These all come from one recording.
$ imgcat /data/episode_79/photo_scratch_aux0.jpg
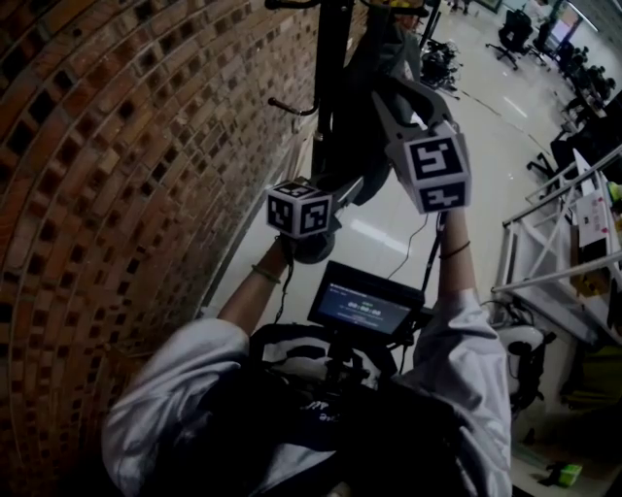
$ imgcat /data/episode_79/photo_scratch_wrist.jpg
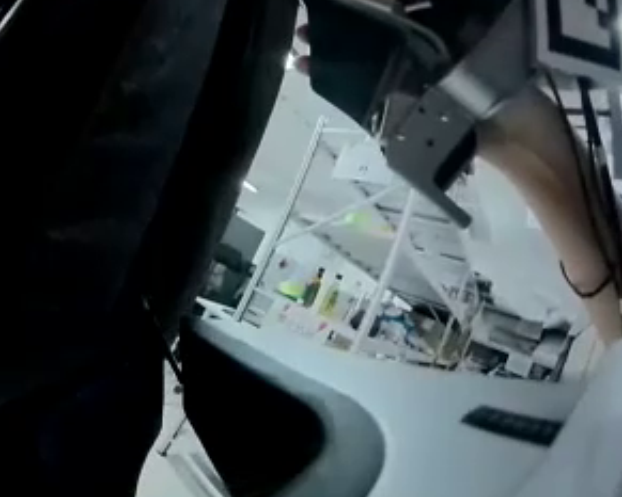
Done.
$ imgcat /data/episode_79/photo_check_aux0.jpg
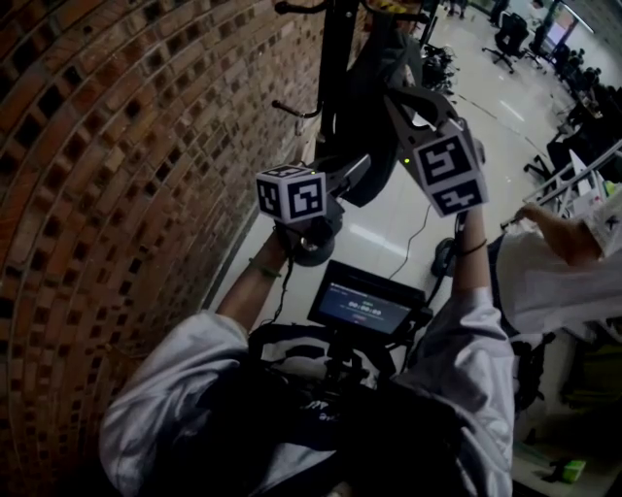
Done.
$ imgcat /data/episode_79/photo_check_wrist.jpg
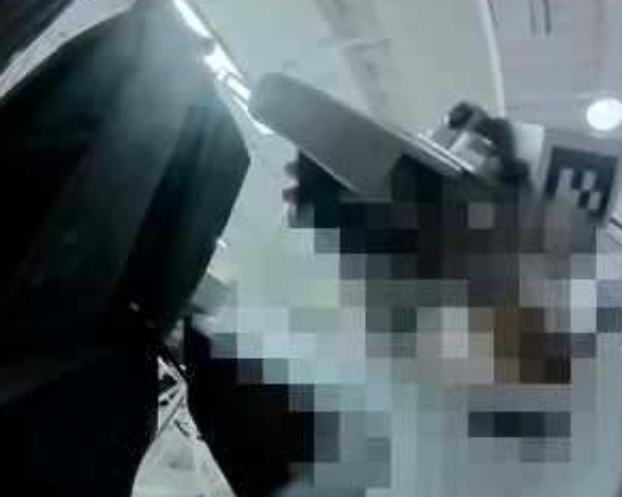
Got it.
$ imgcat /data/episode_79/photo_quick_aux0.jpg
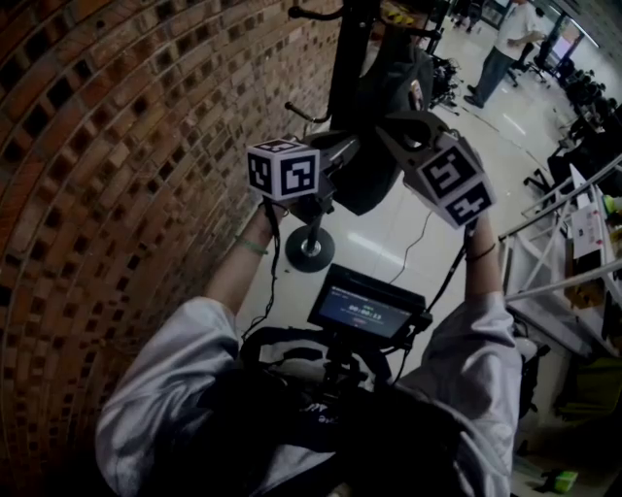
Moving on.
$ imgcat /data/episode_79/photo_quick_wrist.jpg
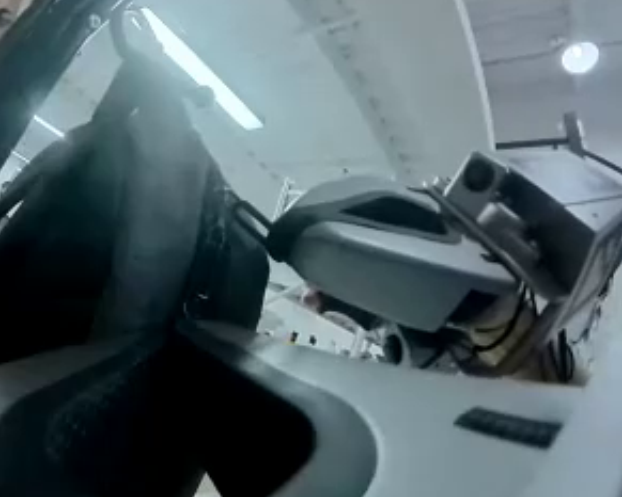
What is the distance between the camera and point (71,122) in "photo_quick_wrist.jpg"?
I'd estimate 268.3cm.

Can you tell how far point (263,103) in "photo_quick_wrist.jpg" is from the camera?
Close to 246.0cm.

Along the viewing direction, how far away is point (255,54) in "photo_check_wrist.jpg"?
About 202.5cm.

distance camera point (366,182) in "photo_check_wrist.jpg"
Estimated at 15.1cm.

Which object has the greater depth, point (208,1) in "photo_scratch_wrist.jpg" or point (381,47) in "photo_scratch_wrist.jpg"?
Point (381,47) in "photo_scratch_wrist.jpg" is further away.

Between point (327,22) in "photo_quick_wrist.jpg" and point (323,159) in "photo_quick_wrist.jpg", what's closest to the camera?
Going with point (327,22) in "photo_quick_wrist.jpg".

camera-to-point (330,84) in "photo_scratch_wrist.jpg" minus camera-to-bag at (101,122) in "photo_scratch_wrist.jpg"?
My estimate is 10.4cm.

